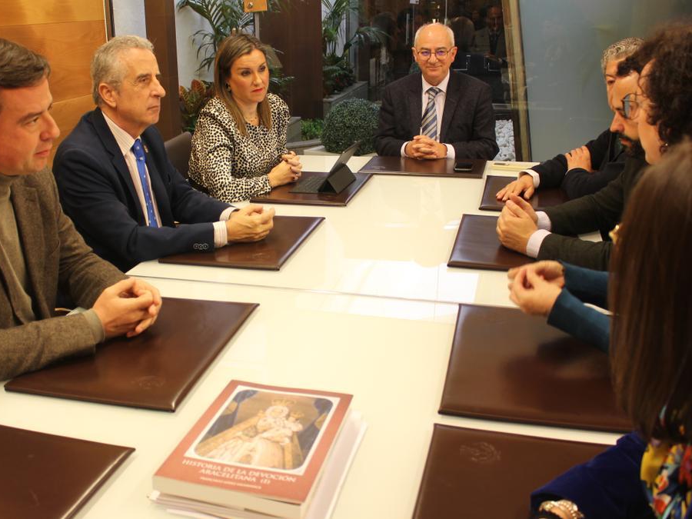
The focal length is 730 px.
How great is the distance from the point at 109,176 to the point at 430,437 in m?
1.47

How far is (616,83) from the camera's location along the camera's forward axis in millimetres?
2360

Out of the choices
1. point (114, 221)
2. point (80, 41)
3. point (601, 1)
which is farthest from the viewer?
point (601, 1)

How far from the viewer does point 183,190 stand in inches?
103

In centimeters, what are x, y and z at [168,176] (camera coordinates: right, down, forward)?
(-64, -30, 261)

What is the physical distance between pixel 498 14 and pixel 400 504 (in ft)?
14.7

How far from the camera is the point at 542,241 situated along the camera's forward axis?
79.6 inches

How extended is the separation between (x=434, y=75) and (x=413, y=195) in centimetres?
128

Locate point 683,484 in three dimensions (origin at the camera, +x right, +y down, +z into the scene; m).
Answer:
(0.38, 0.26, 0.84)

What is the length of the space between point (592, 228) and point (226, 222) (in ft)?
3.87

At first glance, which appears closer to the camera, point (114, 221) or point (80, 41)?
point (114, 221)

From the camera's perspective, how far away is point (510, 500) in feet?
3.32

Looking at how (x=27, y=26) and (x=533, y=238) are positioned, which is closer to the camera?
(x=533, y=238)

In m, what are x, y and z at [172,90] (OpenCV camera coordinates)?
(-1.13, -1.10, 4.72)

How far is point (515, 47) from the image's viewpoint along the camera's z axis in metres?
5.05

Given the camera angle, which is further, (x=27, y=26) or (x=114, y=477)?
(x=27, y=26)

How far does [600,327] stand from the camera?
1.43 metres

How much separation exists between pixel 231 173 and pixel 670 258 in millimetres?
2430

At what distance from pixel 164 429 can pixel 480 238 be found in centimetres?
127

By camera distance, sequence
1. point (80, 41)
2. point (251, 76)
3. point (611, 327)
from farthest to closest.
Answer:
point (80, 41) → point (251, 76) → point (611, 327)

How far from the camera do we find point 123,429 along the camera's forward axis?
1214mm

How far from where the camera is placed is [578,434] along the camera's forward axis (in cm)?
120

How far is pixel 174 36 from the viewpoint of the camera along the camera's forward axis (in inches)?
188
